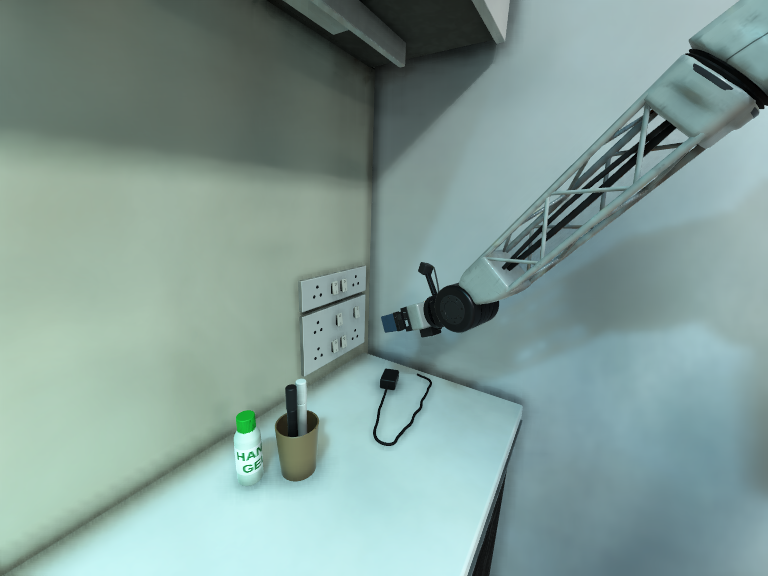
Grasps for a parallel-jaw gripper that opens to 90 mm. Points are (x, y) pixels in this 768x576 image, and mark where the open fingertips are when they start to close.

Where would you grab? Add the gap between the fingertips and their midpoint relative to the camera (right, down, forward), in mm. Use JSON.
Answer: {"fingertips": [[228, 438], [265, 429]], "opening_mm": 55, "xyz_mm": [-217, 232, 504]}

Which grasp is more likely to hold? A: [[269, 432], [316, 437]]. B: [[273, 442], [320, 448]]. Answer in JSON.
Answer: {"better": "B", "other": "finger_hits_object"}

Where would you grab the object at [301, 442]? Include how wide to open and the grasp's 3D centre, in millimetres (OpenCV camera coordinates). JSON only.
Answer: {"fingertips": [[271, 451], [321, 447]], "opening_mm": 79, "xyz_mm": [-142, 262, 516]}

